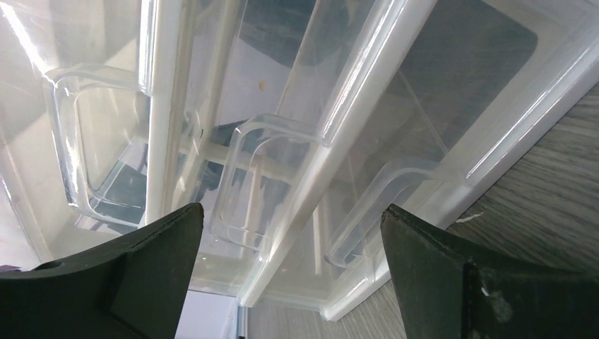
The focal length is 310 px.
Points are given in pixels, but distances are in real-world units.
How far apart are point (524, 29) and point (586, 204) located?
8.0 centimetres

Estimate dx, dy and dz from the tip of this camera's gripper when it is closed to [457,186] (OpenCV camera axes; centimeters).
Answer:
(7.9, -1.2, -0.6)

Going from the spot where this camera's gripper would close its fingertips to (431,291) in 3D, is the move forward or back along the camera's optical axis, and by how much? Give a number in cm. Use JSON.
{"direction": "back", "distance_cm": 5.4}

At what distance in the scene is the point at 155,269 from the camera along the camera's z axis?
0.328 feet

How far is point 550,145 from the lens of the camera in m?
0.108

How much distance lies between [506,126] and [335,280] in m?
0.146

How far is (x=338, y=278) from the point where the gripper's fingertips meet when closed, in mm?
94

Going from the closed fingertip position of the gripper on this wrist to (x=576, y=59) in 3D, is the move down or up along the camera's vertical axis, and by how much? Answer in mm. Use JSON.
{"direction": "up", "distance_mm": 58}

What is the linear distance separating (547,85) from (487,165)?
0.036 metres

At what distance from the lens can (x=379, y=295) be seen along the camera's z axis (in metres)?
0.183

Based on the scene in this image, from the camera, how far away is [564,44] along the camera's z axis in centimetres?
11.3

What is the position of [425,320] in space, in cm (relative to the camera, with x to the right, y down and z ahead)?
(4.3, 4.9, 10.0)

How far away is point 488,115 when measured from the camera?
13.7cm

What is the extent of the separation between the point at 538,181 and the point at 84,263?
0.146 metres

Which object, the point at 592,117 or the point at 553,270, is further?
the point at 592,117

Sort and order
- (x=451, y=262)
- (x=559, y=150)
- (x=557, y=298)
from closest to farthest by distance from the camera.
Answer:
(x=557, y=298), (x=451, y=262), (x=559, y=150)

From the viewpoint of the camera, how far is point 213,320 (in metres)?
0.768

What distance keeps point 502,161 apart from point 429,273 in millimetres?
63

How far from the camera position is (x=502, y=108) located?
13.2 cm

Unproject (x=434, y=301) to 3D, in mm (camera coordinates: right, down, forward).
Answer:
(42, 39, 93)

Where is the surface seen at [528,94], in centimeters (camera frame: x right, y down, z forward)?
(9.4, -3.2, 12.2)

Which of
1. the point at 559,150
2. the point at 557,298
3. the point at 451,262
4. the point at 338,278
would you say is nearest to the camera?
the point at 557,298

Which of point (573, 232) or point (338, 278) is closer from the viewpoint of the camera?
point (573, 232)

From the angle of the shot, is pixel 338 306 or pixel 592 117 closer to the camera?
pixel 592 117

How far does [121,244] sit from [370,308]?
152mm

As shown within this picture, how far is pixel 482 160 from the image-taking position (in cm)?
13.3

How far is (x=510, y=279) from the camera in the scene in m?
0.060
